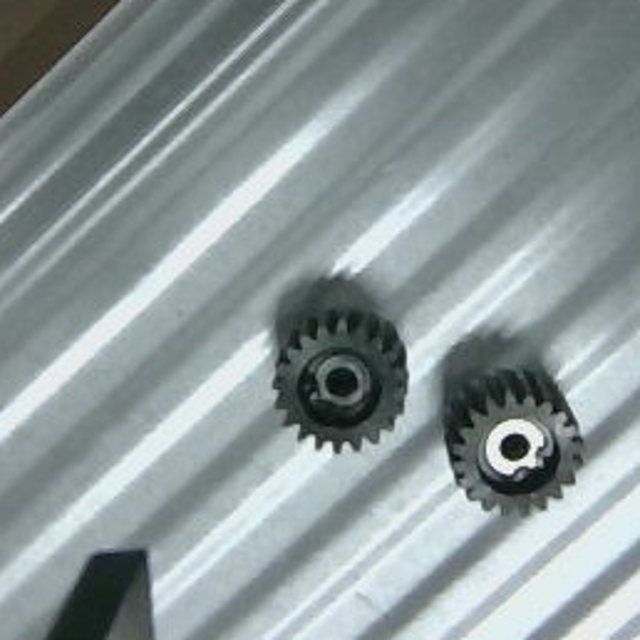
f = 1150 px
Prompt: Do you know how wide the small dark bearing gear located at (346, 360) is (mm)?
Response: ~19 millimetres.

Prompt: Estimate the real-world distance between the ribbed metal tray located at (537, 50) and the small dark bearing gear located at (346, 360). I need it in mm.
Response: ~56 millimetres.

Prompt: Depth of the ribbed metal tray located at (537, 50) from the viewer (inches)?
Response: ~7.0 inches.

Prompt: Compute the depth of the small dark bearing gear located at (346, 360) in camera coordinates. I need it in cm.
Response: ~17.2 centimetres.

